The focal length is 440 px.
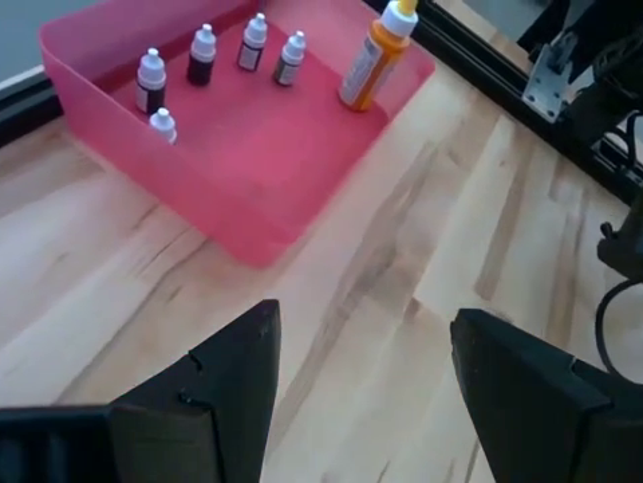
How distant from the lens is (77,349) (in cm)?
23.0

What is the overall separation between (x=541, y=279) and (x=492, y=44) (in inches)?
14.35

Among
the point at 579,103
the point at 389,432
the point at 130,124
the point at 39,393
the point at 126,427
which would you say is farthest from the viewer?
the point at 579,103

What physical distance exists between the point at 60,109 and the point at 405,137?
290 mm

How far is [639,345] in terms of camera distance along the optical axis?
404 millimetres

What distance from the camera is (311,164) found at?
0.36 m

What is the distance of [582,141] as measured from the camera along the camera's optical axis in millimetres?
512

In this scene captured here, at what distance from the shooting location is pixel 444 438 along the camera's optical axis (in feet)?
0.93

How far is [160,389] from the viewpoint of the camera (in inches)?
2.45

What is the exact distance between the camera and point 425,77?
382 mm

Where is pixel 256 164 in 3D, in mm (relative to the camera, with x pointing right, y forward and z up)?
(-50, 338, 60)

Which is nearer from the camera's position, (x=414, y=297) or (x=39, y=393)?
(x=39, y=393)

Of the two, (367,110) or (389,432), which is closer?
(389,432)

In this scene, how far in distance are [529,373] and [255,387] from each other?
1.89 inches

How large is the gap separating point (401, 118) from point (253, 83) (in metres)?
0.15

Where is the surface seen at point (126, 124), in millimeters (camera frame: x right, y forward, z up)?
(-109, 245, 66)

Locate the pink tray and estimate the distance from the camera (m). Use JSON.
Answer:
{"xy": [261, 235], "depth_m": 0.254}

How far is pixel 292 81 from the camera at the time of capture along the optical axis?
15.40 inches
